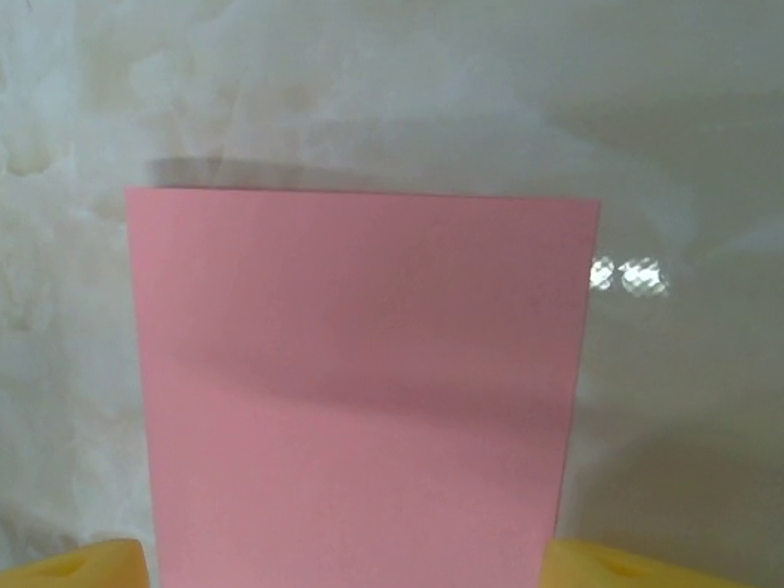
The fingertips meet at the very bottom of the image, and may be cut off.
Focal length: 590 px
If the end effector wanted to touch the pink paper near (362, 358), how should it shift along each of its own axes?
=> right 0.003 m / up 0.022 m / forward 0.031 m
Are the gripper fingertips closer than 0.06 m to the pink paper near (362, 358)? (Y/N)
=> Y
